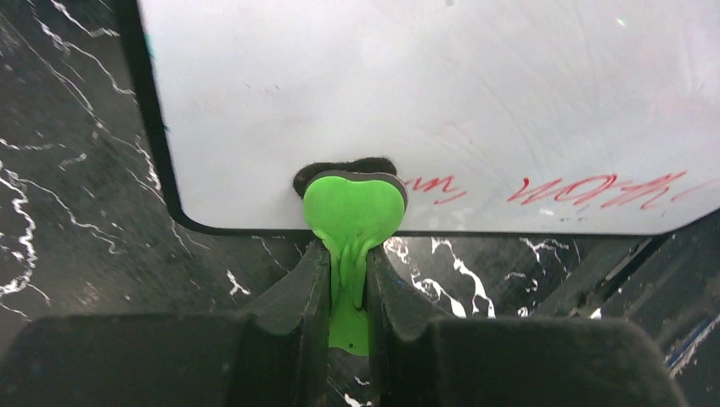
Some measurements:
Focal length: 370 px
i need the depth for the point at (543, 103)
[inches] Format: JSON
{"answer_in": 4.8}
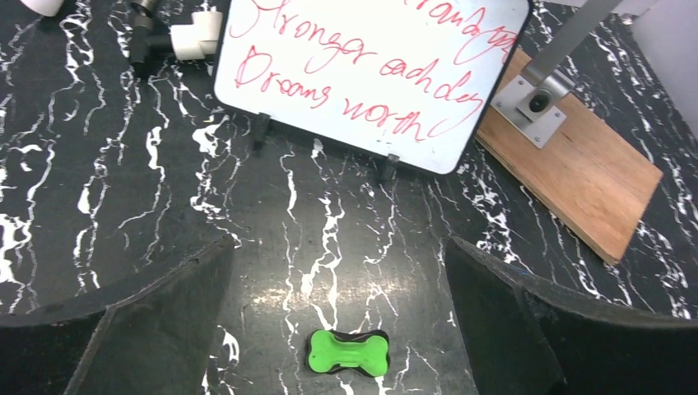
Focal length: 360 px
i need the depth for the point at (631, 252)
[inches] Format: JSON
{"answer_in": 19.3}
